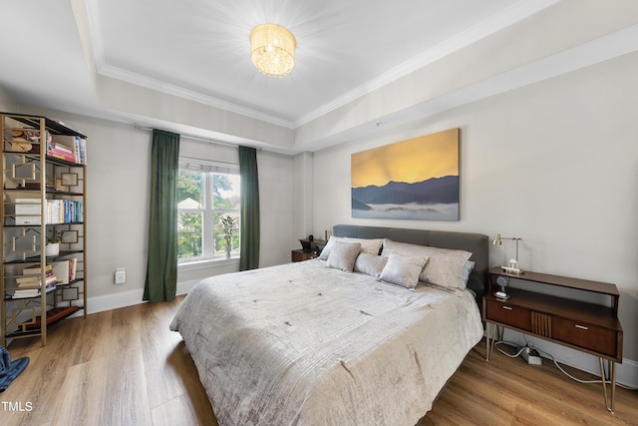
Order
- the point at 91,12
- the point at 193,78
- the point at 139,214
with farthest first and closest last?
the point at 139,214
the point at 193,78
the point at 91,12

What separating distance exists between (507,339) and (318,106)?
11.6ft

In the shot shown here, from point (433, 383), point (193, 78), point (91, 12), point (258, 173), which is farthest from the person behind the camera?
point (258, 173)

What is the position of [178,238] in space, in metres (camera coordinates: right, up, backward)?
(-2.14, -0.40, -3.65)

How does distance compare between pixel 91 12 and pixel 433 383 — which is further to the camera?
pixel 91 12

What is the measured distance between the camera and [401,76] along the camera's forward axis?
2.59 m

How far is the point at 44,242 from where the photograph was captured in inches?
87.4

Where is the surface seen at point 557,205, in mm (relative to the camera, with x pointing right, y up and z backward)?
(2046, 68, -2043)

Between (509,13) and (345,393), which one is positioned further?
(509,13)

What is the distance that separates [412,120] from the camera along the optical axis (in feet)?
9.77

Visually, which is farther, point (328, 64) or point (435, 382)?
point (328, 64)

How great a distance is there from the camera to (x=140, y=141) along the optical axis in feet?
10.6

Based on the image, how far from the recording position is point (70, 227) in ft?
9.43

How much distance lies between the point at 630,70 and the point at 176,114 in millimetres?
4271

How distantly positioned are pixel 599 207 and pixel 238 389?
2.88m

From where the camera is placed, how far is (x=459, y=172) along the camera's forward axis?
260 cm

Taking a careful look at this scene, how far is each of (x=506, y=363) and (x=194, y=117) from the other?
168 inches

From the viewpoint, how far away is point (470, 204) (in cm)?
256

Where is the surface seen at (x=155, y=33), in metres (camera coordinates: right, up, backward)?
(-1.41, 1.54, -2.05)

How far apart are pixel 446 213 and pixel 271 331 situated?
225 centimetres

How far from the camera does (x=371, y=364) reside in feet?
3.82

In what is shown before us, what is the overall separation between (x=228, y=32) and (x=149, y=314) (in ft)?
10.6

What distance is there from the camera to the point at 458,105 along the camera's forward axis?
8.48 ft
